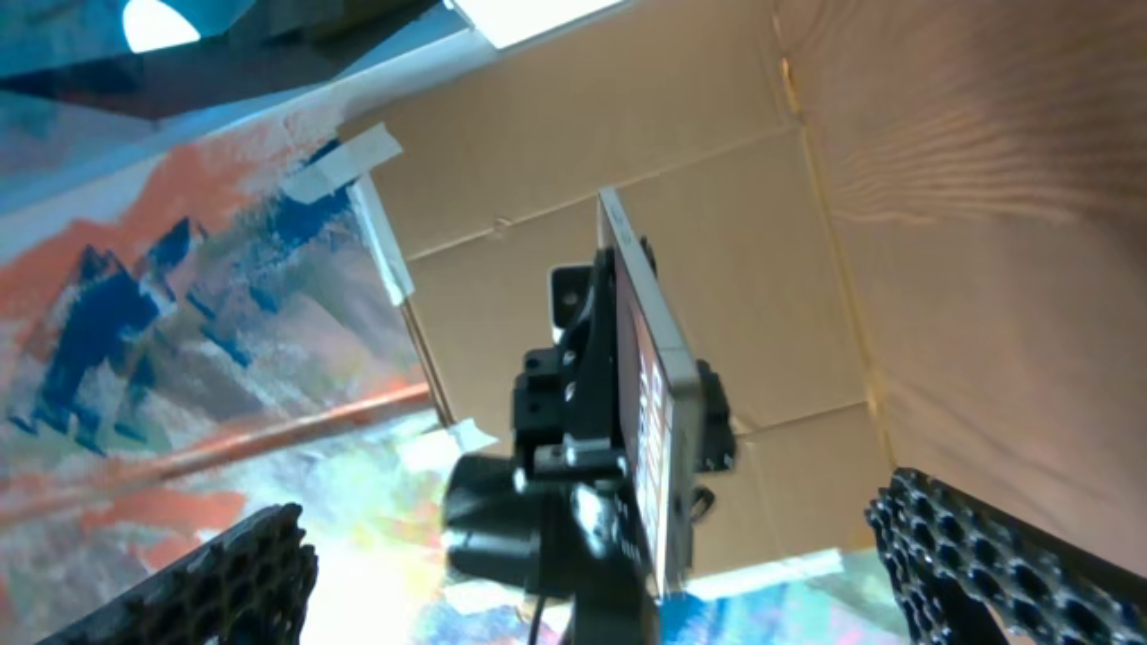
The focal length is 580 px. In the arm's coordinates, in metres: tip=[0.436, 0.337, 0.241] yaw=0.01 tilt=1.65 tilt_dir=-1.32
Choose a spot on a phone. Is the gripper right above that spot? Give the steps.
Phone: pixel (667, 482)
Going straight down, the gripper lands at: (916, 471)
Offset right in the image ≈ 0.045 m, after correcting for the viewing angle (in raw pixels, the point is left of the landing spot)
Offset up in the image ≈ -0.037 m
Image right, in the arm's axes = (cos(yaw), sin(yaw)) = (cos(0.01), sin(0.01)) = (1.000, 0.010)
Image up, in the arm's axes = (-sin(yaw), cos(yaw)) = (-0.010, 1.000)
Move = offset right * image right + offset up * image up = 0.045 * (1.000, 0.010) + (-0.037) * (-0.010, 1.000) = (0.045, -0.037) m
Target = tip + move = (0.436, 0.337) + (0.045, -0.037) = (0.481, 0.300) m
Length of the move = sqrt(0.045^2 + (-0.037)^2) = 0.058 m
Lined up (within 0.02 m)? 0.058 >= 0.02, so no
